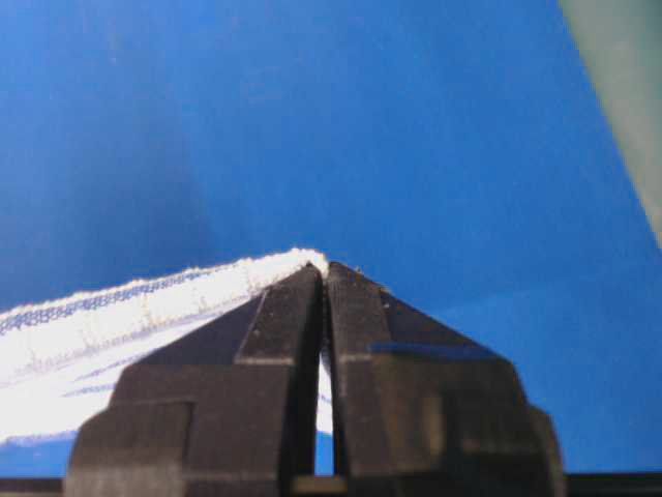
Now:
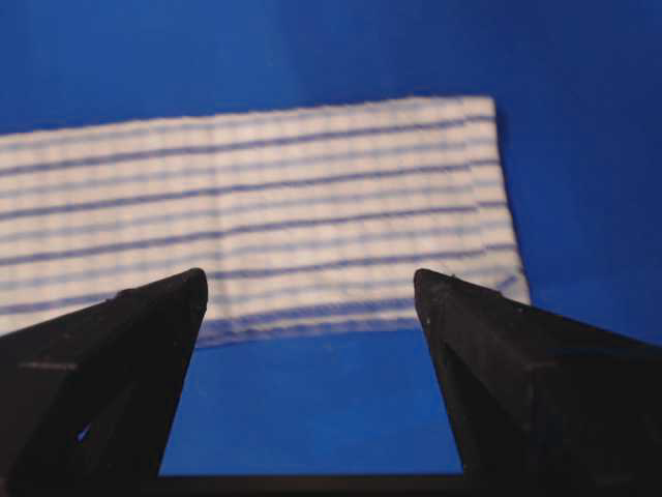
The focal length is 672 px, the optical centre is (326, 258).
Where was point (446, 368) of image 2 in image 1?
on the gripper
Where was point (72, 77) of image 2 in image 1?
out of view
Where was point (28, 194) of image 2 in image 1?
out of view
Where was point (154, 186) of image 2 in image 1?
out of view
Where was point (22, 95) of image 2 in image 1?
out of view
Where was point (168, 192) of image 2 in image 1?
out of view
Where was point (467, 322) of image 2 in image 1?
on the gripper
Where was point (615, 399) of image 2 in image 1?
on the gripper
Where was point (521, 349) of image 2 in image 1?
on the gripper
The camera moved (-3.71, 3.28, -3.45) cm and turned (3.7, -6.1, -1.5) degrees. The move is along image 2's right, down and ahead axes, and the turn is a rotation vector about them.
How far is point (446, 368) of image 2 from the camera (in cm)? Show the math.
In image 1: it moves with the camera, so can't triangulate
Depth ~ 14.2 cm
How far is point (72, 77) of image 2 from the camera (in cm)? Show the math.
In image 1: out of view, so can't triangulate
Depth ~ 39.5 cm
